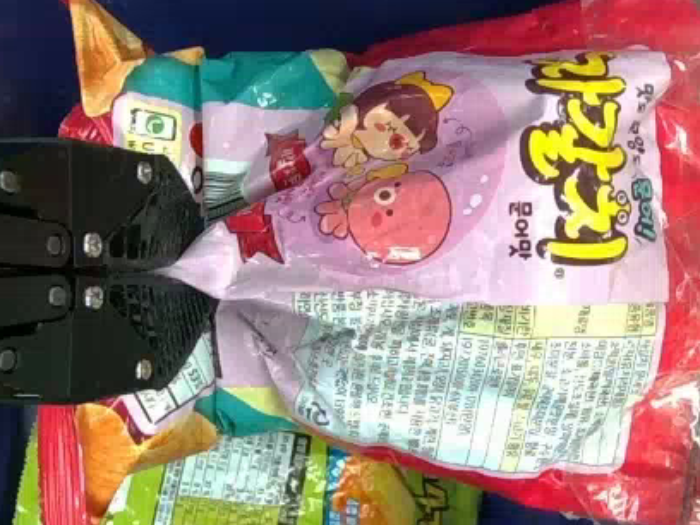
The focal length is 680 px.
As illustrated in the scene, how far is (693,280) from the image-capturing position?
17.3 cm

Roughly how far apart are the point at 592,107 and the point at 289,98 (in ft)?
0.290

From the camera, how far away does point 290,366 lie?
0.183 metres

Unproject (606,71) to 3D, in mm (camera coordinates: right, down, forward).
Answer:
(69, -52, 175)

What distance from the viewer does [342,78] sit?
211mm

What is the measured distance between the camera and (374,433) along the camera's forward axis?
0.186m

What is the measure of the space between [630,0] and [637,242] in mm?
75

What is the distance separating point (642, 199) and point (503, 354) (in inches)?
2.20

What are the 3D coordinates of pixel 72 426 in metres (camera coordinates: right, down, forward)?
(-0.074, 0.044, 0.192)

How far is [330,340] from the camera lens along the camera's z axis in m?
0.181

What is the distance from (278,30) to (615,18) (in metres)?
0.122

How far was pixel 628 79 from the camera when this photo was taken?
0.566 ft

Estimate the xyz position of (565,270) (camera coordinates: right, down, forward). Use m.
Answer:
(0.055, 0.002, 0.167)

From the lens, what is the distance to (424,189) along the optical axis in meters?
0.168

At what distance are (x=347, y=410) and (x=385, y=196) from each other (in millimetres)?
59

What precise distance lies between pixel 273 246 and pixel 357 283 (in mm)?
23

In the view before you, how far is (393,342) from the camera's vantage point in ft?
0.587

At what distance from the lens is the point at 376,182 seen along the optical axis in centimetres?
17.2
